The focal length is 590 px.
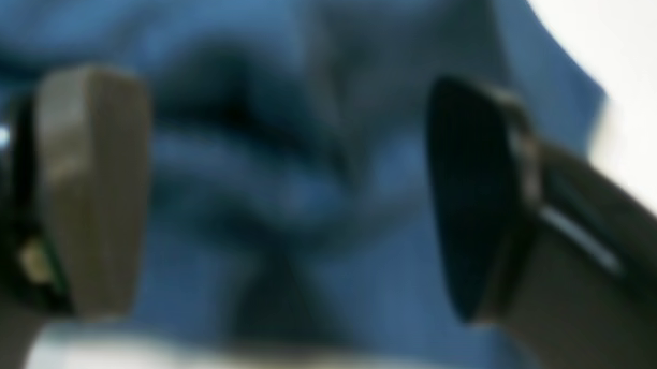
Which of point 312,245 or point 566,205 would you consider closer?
point 566,205

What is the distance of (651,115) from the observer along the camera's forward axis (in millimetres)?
190

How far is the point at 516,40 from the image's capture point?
0.579ft

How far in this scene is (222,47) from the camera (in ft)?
0.468

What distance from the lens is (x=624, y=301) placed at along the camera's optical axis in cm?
6.8

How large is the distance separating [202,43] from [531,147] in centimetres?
8.8

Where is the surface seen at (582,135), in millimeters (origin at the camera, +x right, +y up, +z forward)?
(74, 15, 179)

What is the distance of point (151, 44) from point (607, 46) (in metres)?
0.141

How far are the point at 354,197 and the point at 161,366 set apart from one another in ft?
0.215

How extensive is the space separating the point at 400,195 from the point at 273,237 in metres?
0.036

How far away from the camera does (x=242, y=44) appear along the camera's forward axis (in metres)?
0.143

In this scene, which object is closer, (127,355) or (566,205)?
(566,205)

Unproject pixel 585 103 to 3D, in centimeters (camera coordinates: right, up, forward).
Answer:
(7.6, 2.4, 18.0)

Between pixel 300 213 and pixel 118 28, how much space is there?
6.6cm

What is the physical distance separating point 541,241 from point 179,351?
102 mm

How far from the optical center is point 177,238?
150mm

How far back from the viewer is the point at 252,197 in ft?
0.495

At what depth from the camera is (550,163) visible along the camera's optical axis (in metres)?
0.082

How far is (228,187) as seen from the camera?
5.86 inches

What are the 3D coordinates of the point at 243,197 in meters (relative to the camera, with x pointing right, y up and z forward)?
(-0.022, -0.003, 0.150)
